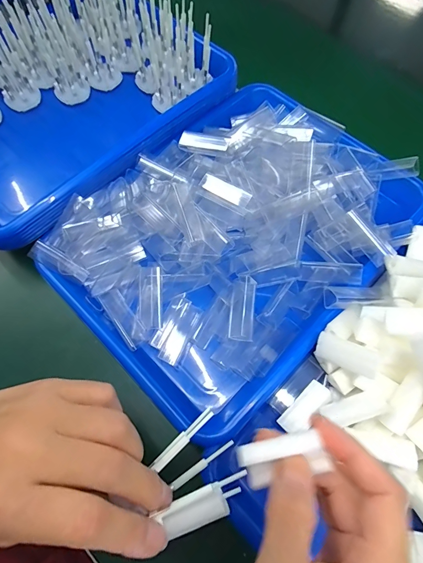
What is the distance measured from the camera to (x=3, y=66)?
0.355 meters

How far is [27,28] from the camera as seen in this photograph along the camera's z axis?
36.1 centimetres

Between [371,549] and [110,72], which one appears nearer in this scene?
[371,549]

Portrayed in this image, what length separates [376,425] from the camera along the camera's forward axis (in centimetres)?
25.6

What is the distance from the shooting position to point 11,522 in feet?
0.471

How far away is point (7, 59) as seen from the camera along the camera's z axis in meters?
0.355

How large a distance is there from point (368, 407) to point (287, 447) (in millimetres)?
91

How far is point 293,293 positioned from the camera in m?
0.320

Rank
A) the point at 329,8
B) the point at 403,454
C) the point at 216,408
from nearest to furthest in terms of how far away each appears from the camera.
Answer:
the point at 403,454 → the point at 216,408 → the point at 329,8

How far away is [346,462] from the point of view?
0.178 m

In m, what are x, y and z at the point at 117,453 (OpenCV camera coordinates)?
(-0.047, 0.087, 0.171)

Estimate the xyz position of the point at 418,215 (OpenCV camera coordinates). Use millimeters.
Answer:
(202, -65, 331)

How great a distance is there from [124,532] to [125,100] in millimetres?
417

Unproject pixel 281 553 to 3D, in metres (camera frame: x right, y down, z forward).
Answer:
(0.032, 0.123, 0.156)

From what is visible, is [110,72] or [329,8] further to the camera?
[329,8]

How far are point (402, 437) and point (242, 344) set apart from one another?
135 millimetres

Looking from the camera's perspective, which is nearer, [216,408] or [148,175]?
[216,408]

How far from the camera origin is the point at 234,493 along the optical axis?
0.656ft

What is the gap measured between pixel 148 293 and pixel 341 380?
17.9 centimetres

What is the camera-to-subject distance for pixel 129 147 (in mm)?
334

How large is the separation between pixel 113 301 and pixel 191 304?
0.073 metres

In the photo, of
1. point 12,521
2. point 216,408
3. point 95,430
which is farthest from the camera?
point 216,408

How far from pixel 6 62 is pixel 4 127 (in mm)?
66
